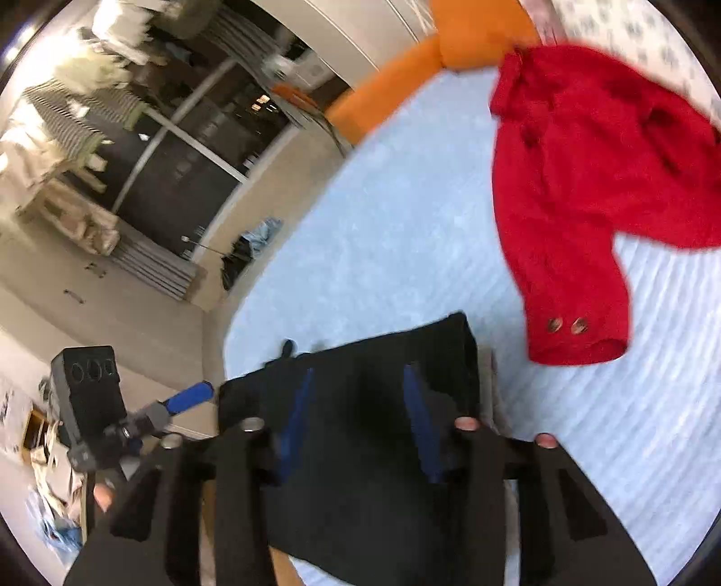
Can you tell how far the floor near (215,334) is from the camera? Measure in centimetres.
Depth: 202.6 cm.
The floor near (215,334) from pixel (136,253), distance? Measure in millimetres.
Close to 968 mm.
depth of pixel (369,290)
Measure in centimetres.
That's 41.6 cm.
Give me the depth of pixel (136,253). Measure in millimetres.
1672 mm.
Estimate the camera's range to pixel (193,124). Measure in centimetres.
164.8 cm, roughly.
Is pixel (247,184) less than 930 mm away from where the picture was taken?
no
